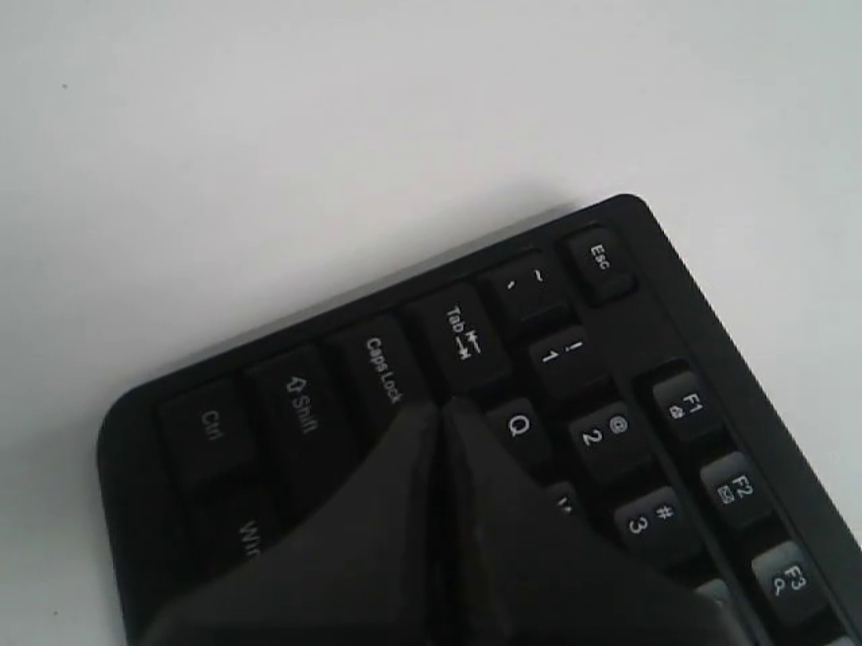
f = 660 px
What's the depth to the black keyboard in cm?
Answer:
14.8
